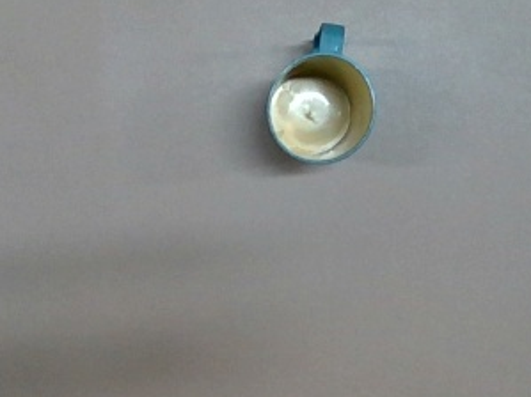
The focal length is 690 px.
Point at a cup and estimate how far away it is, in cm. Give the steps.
Pixel: (322, 98)
Edges: (285, 152), (357, 66)
Span in pixels = sqrt((357 - 285)**2 + (152 - 66)**2) = 112 px
True span ~ 9.1 cm
Distance = focal length * true span / span in pixels = 690 * 9.1 / 112 = 56.1 cm
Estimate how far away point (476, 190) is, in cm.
61.8
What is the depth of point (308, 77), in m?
0.591
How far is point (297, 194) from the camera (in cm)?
61.9
